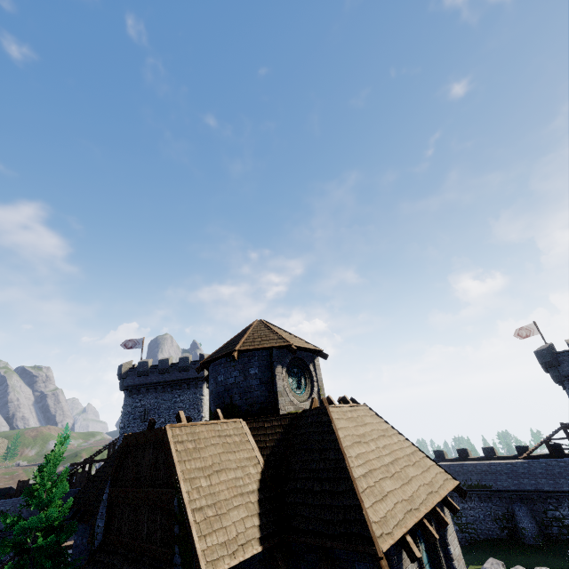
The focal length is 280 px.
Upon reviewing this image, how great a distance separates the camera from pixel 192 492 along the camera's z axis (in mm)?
7535

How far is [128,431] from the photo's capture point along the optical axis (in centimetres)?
3353

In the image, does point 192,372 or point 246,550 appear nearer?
point 246,550

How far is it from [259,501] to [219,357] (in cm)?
584

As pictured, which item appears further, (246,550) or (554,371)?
(554,371)

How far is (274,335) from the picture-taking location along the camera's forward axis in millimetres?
13625

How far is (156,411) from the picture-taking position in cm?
3469

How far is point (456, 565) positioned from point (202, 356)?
107 ft

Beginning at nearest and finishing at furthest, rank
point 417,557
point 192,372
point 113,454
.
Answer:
point 417,557 < point 113,454 < point 192,372

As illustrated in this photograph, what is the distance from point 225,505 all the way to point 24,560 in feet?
48.2

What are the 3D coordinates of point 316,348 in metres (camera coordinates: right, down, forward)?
(1.57, 3.17, 14.19)

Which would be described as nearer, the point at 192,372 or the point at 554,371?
the point at 554,371

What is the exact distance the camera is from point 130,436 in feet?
32.8

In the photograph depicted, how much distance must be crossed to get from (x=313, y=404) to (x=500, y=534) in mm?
36773

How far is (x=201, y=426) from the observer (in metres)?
9.51

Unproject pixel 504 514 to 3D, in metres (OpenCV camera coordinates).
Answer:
(23.71, 24.76, 30.66)

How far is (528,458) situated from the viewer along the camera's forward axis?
3303cm

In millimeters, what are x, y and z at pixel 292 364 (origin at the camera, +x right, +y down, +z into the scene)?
(398, 3789, 13398)

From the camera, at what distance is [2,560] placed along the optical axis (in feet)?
95.7

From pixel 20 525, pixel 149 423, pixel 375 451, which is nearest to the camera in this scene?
pixel 375 451

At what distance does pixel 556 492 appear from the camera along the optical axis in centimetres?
2833

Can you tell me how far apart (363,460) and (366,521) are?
2052mm

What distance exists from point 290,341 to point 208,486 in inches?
242
